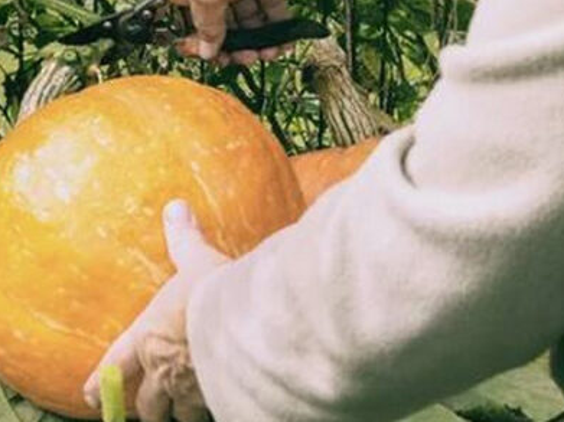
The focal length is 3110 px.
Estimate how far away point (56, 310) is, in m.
2.229
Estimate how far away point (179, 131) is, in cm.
226.5
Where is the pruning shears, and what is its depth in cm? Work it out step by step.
Position in the image: (178, 23)
Opposite edges: (59, 41), (319, 23)
Size in pixels = sqrt((319 - 59)^2 + (41 - 23)^2) = 261 px
Actual size ≈ 20.0 cm
Distance = focal length * actual size / size in pixels = 3110 * 20.0 / 261 = 238.3 cm
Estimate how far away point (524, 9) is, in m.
1.692
